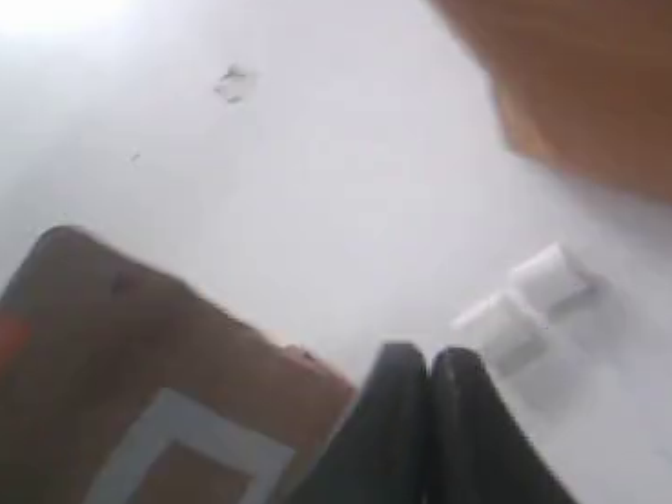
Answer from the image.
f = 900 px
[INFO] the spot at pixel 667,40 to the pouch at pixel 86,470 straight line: 22.2 cm
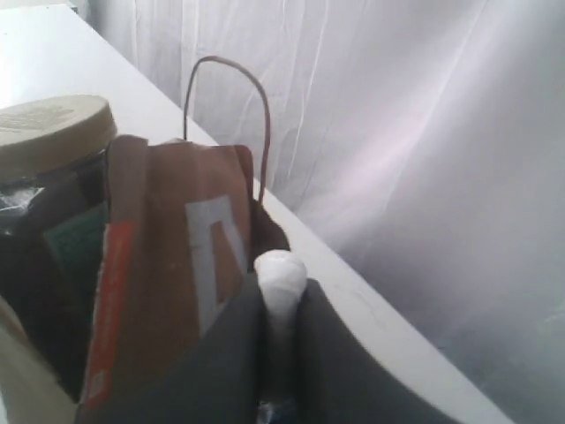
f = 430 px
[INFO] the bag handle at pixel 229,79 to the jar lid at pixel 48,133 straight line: 64.6 cm
